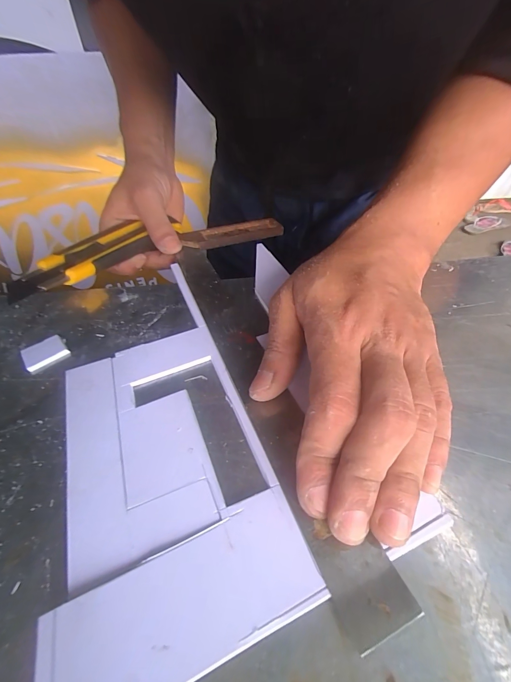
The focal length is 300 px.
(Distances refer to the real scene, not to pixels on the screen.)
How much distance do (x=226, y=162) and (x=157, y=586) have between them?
22.12 inches

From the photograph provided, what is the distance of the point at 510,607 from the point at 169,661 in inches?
4.64

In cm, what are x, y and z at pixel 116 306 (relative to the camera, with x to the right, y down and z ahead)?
(-10.2, -2.5, 22.4)

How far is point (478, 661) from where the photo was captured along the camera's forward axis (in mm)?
98

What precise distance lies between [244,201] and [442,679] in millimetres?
549

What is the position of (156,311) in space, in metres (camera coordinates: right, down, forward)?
(-0.071, -0.021, 0.219)

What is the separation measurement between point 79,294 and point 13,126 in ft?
2.518

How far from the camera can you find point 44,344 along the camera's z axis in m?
0.195

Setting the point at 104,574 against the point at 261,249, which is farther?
the point at 261,249

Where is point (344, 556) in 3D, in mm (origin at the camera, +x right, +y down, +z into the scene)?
(34, 81, 115)

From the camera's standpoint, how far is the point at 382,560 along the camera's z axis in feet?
0.373

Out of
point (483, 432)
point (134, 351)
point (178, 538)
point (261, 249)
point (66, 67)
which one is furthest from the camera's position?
point (66, 67)

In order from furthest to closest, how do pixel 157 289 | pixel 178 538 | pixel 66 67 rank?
pixel 66 67, pixel 157 289, pixel 178 538

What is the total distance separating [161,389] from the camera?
17.3 cm

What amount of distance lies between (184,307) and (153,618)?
0.169 meters

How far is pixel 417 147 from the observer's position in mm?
215

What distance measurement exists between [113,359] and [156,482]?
8.3 cm

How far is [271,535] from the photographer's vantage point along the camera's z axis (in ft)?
0.394

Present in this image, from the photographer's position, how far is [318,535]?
4.71 inches

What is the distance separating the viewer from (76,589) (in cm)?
11.0

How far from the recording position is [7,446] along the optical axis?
0.498 feet

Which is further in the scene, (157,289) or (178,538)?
(157,289)

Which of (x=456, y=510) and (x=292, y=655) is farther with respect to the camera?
(x=456, y=510)
